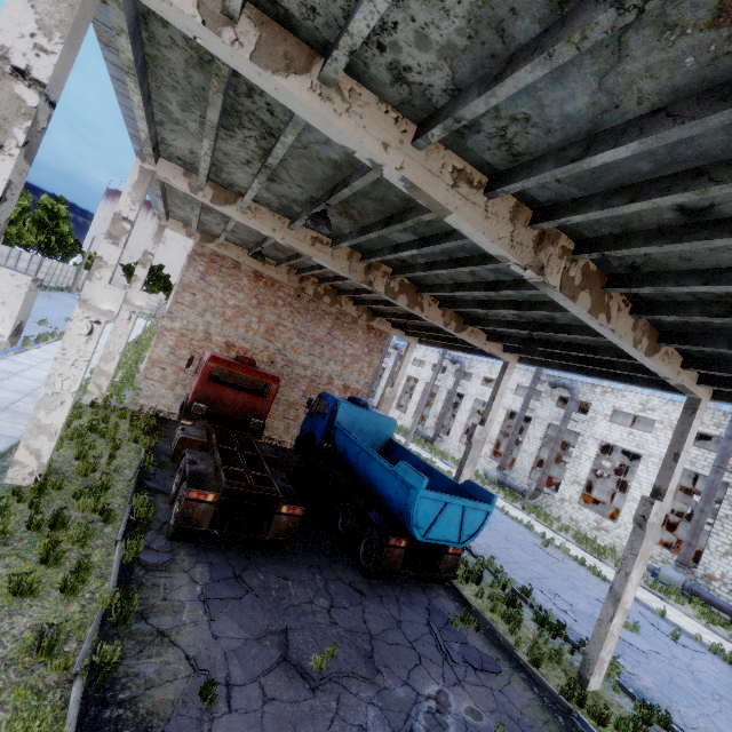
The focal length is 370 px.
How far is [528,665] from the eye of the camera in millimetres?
8680

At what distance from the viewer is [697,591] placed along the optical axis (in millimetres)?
19922

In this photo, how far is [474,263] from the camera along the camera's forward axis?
8117mm

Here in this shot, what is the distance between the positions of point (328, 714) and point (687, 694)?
11.5 metres

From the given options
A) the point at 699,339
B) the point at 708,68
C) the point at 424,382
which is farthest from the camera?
the point at 424,382

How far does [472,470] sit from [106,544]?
11733 mm

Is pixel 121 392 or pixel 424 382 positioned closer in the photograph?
pixel 121 392

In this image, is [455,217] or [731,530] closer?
[455,217]

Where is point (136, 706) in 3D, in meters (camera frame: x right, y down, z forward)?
(-3.01, 4.46, 4.80)

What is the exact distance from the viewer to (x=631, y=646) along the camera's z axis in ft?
39.5

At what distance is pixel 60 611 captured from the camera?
223 inches

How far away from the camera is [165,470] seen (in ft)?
37.5

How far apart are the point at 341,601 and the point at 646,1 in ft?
33.6

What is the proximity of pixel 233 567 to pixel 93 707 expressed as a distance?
142 inches

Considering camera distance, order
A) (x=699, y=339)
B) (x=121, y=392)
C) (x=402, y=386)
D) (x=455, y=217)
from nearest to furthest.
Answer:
(x=455, y=217) → (x=699, y=339) → (x=121, y=392) → (x=402, y=386)

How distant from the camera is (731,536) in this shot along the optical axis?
20422 millimetres

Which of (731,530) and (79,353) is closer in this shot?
(79,353)

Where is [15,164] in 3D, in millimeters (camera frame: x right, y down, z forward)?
(-2872, -1654, 2998)

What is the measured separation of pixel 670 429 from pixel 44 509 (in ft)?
104

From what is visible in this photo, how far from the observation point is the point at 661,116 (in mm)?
3232

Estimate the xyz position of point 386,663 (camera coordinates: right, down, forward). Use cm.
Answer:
(39, 584, 718)

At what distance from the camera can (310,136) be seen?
556 centimetres

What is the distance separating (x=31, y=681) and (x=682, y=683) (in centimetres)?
1606
